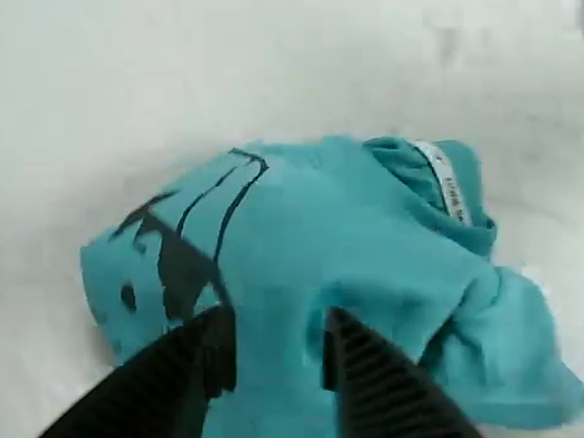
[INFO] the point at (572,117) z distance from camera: 27.0 cm
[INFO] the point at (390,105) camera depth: 27.6 cm
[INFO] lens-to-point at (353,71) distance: 27.7 cm
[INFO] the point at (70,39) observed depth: 28.6 cm
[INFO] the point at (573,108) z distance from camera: 27.0 cm
